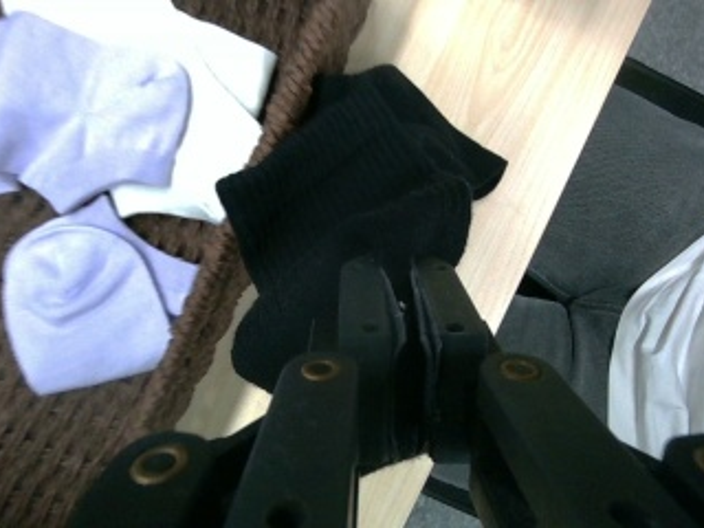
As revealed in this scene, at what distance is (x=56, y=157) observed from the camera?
240mm

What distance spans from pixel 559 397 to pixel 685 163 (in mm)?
426

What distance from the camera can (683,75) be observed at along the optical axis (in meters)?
1.02

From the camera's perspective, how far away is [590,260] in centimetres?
42.1

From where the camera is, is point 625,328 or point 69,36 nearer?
point 69,36

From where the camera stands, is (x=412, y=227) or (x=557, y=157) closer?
(x=412, y=227)

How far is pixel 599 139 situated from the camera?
0.40 meters

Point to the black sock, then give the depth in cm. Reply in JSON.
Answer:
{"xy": [366, 188], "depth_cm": 15.2}

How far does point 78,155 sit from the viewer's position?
0.24 meters

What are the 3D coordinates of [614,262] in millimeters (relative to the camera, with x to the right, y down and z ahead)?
(228, -1, 414)

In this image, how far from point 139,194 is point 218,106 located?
6.2 cm

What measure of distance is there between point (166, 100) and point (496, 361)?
22.6 centimetres

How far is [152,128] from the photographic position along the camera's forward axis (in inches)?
9.45

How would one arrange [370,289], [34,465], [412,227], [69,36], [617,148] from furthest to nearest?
[617,148] → [34,465] → [69,36] → [412,227] → [370,289]

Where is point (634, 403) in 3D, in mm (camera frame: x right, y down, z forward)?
(225, 111, 380)

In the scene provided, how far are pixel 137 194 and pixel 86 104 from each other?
50 mm

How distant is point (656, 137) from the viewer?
1.313 feet

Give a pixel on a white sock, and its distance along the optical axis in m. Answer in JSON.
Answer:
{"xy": [201, 122], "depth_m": 0.244}

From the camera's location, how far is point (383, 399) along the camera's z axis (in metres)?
0.08
